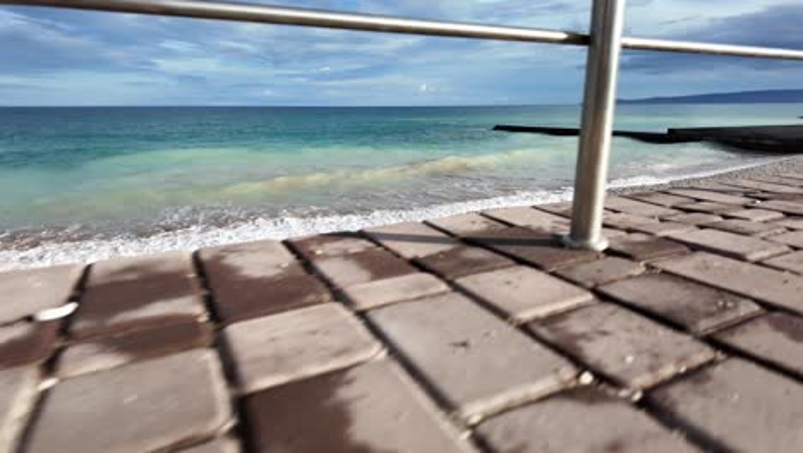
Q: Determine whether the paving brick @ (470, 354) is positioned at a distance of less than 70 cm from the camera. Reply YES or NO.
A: YES.
